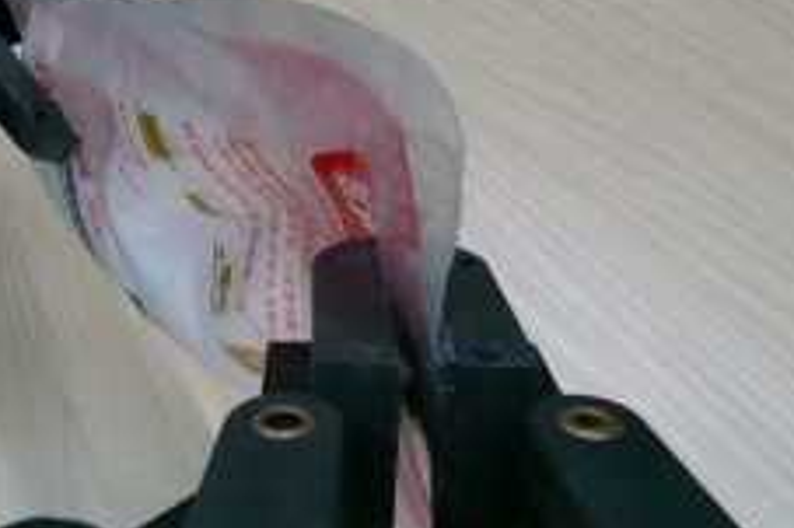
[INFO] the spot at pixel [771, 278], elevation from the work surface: 0 mm
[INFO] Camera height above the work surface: 274 mm
